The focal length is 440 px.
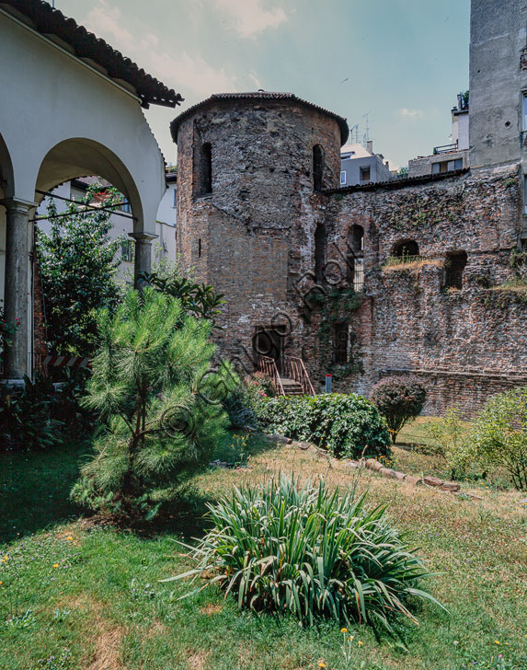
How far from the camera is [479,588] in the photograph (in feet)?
13.0

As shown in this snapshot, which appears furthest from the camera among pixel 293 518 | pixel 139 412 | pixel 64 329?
pixel 64 329

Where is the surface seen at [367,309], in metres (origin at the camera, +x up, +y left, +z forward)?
(1.03, -4.19, 17.86)

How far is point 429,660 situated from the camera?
3.01 m

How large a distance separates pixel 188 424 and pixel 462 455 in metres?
5.83

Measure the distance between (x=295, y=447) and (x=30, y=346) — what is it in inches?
245

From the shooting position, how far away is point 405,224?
17450 millimetres

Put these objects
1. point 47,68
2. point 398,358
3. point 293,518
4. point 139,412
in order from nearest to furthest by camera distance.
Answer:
point 293,518, point 139,412, point 47,68, point 398,358

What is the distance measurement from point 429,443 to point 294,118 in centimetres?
1360

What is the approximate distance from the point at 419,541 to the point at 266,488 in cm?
186

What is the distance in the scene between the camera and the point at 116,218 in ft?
77.3

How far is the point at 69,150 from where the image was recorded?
27.0ft

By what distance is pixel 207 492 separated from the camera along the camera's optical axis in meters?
5.71

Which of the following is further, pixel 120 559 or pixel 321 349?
pixel 321 349

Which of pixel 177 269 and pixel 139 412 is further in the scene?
pixel 177 269

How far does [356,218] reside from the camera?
724 inches

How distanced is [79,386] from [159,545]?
156 inches

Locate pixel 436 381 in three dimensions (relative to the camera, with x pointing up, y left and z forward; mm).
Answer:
(-1713, -6391, 16366)

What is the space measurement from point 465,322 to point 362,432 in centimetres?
902

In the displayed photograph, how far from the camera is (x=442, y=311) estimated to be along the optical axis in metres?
16.4

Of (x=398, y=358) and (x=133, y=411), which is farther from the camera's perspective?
(x=398, y=358)

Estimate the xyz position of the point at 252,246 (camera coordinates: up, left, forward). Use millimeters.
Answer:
(3518, 438, 17488)

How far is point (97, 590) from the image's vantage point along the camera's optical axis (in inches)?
139
